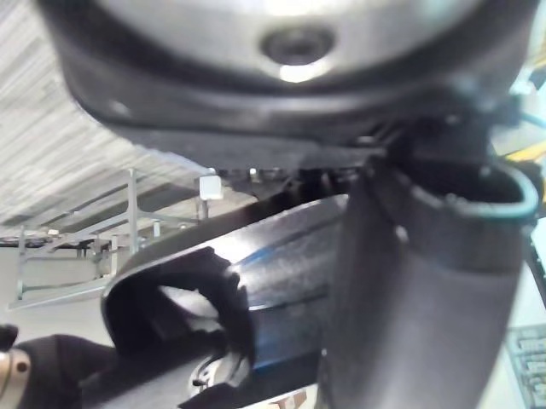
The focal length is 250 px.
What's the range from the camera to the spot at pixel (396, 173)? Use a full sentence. The estimated depth of the spot at pixel (396, 173) from the camera is 0.051 m.
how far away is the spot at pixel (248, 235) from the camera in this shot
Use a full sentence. The photo places the spot at pixel (248, 235) at a depth of 0.119 m.
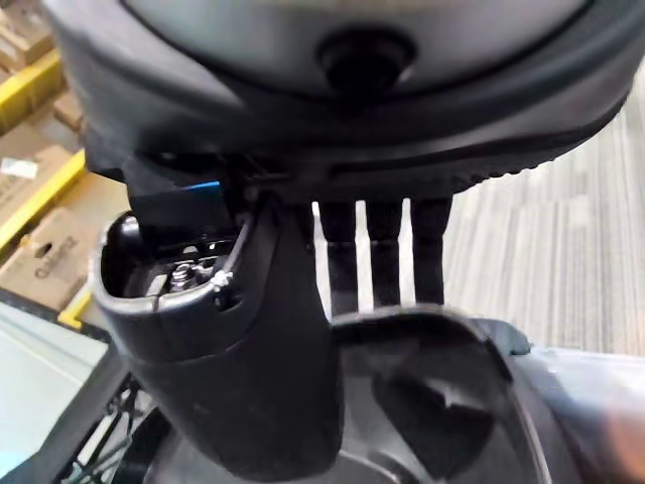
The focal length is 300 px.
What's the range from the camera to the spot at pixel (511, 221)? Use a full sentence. The estimated depth of the spot at pixel (511, 221) from the camera is 0.723 m.
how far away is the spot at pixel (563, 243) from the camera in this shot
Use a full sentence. The photo places the spot at pixel (563, 243) at a depth of 0.627 m.
